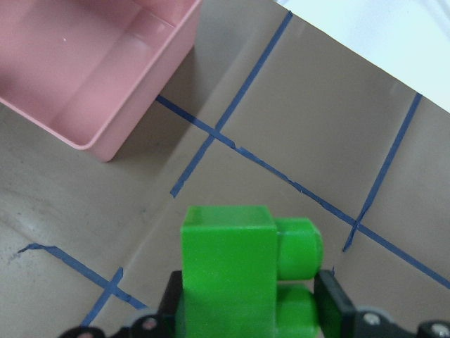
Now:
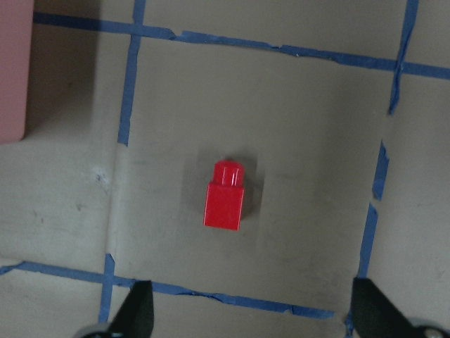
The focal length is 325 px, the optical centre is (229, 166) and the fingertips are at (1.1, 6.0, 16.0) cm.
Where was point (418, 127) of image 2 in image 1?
[357, 267]
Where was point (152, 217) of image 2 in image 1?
[166, 254]
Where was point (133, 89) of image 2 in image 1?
[195, 165]
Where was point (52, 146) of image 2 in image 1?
[124, 176]
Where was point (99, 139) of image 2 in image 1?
[158, 185]
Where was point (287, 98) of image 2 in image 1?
[286, 214]
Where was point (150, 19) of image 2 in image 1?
[225, 131]
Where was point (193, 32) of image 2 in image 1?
[246, 150]
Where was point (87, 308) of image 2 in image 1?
[81, 306]
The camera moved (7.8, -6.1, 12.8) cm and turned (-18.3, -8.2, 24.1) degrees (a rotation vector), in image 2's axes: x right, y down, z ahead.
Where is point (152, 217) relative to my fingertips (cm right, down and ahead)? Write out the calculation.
In image 1: (166, 254)
Lens distortion: small
Corrected for the turn = (166, 254) rotated by (18.3, 8.2, -24.1) degrees = (232, 158)
Disparity in x = 232 - 152 = 80 px
Pixels from centre = 232 - 229 = 3 px
Depth = (focal length * move right - pixels from centre * move ahead) / disparity = (325 * 7.8 - 3 * 12.8) / 80 = (2535 - 38.4) / 80 = 2496.6 / 80 = 31.2 cm
Right of the camera = (x - centre x) * depth / focal length = (152 - 229) * 31.2 / 325 = -7.4 cm
Down from the camera = (y - centre y) * depth / focal length = (217 - 166) * 31.2 / 325 = 4.9 cm
From the fingertips = (right, down, depth) - fingertips = (-7.4, 4.9, 31.2) - (1.1, 6.0, 16.0) = (-8.5, -1.1, 15.2) cm
Would the fingertips close on that exact spot? no
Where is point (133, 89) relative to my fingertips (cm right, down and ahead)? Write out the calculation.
In image 1: (195, 165)
Lens distortion: small
Corrected for the turn = (195, 165) rotated by (18.3, 8.2, -24.1) degrees = (220, 66)
Disparity in x = 220 - 133 = 87 px
Pixels from centre = 220 - 229 = -9 px
Depth = (focal length * move right - pixels from centre * move ahead) / disparity = (325 * 7.8 - (-9) * 12.8) / 87 = (2535 - (-115.2)) / 87 = 2650.2 / 87 = 30.5 cm
Right of the camera = (x - centre x) * depth / focal length = (133 - 229) * 30.5 / 325 = -9.0 cm
Down from the camera = (y - centre y) * depth / focal length = (89 - 166) * 30.5 / 325 = -7.2 cm
From the fingertips = (right, down, depth) - fingertips = (-9.0, -7.2, 30.5) - (1.1, 6.0, 16.0) = (-10.1, -13.2, 14.5) cm
Would the fingertips close on that exact spot? no
